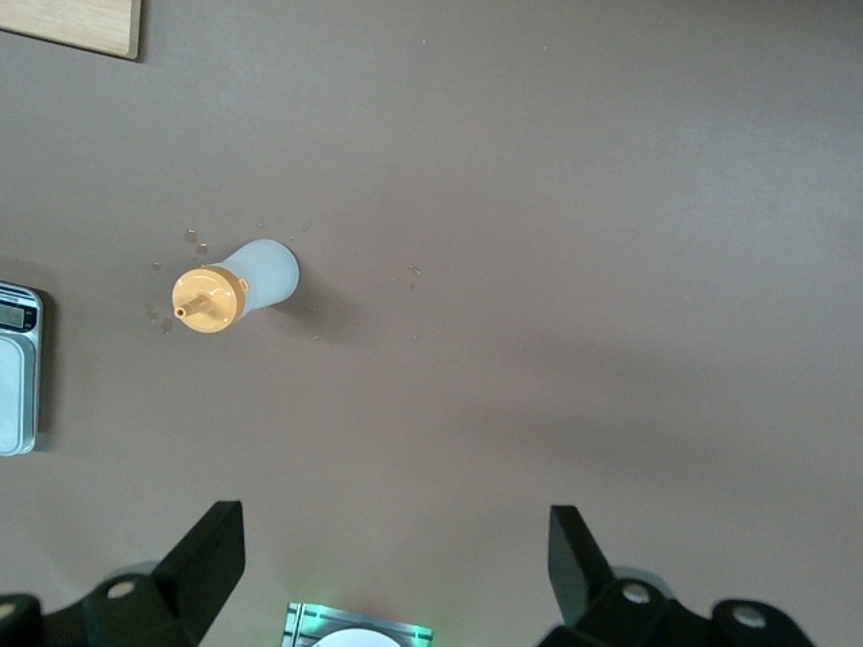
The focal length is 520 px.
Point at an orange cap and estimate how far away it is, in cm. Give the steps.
Pixel: (208, 293)
Opposite edges: (173, 299), (244, 299)
Size in the image = 244 − 173 = 71 px
True size ≈ 5.6 cm
Distance = focal length × true size / size in the image = 520 × 5.6 / 71 = 41.0 cm
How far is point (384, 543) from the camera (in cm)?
66.1
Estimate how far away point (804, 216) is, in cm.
55.0
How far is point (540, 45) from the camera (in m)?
0.512
